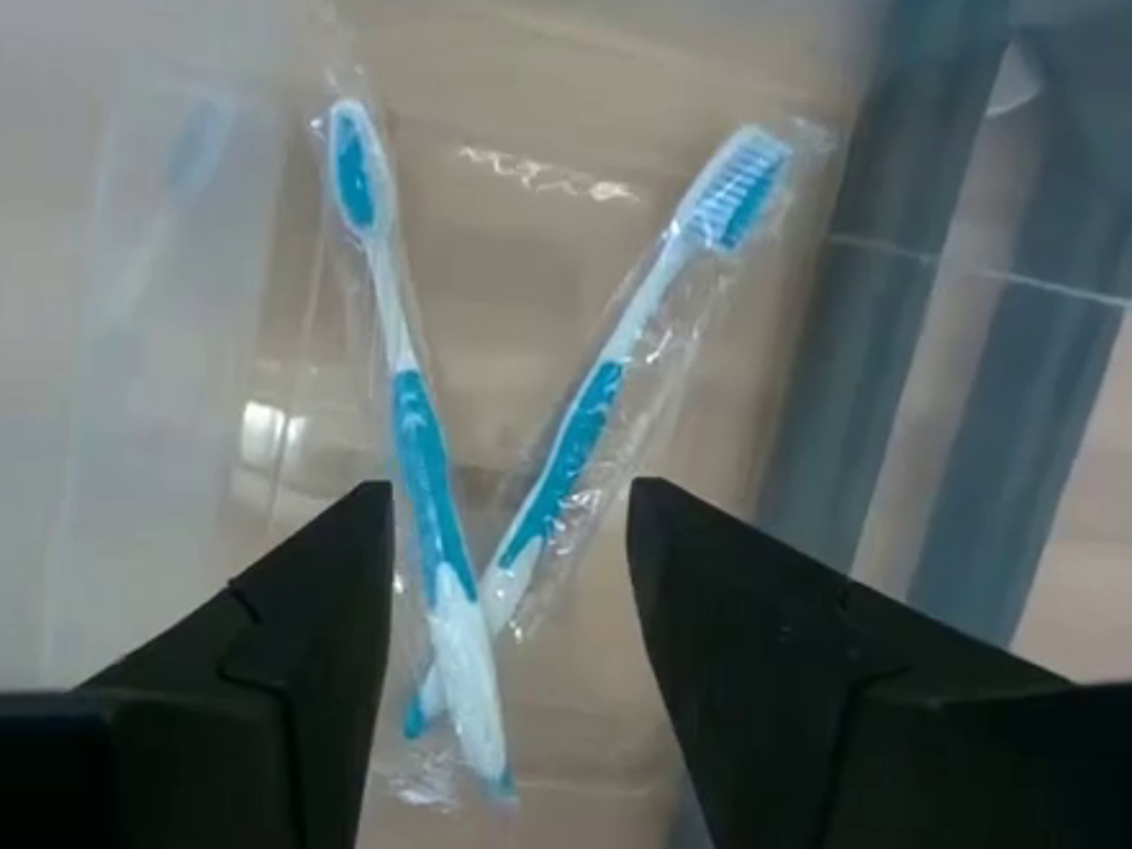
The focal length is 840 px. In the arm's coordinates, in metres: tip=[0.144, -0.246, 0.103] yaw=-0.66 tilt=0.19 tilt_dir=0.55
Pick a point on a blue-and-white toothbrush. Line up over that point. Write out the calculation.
Blue-and-white toothbrush: at (360, 170)
Where the gripper would land: (462, 376)
Error right in the image ≈ -0.025 m
Error up in the image ≈ 0.050 m
Image right, in the arm's axes = (cos(yaw), sin(yaw)) = (cos(-0.66), sin(-0.66)) = (0.790, -0.613)
Image up, in the arm's axes = (-sin(yaw), cos(yaw)) = (0.613, 0.790)
Move = error right × image right + error up × image up = -0.025 × (0.790, -0.613) + 0.050 × (0.613, 0.790) = (0.011, 0.055) m
Goal = tip + move = (0.144, -0.246) + (0.011, 0.055) = (0.155, -0.191) m
Distance to move = √(0.011² + 0.055²) = 0.056 m
Lined up before moving (within 0.02 m)? 0.056 ≥ 0.02, so no
